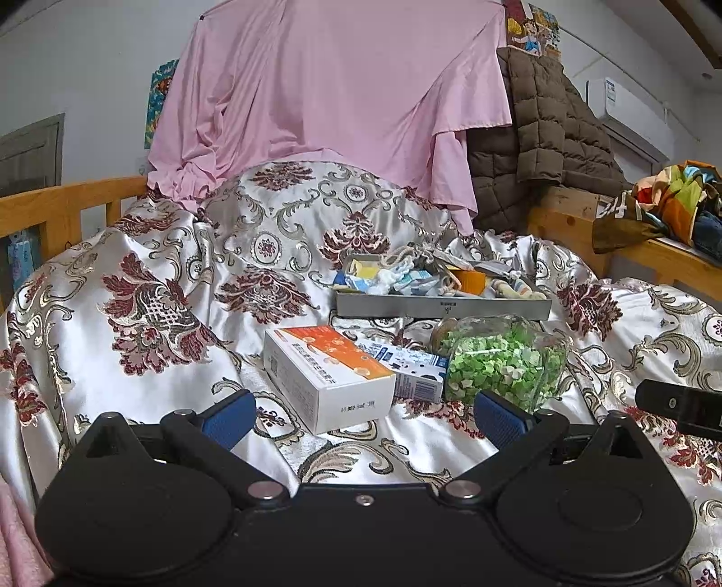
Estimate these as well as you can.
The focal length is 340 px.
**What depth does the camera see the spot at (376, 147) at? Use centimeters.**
113.7 cm.

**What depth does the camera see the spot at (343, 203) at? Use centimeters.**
78.2 cm.

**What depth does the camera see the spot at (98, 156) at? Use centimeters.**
97.2 cm.

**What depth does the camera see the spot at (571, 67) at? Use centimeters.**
118.3 cm.

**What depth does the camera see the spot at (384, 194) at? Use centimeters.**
82.1 cm.

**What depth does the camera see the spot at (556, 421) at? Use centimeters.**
8.7 cm.

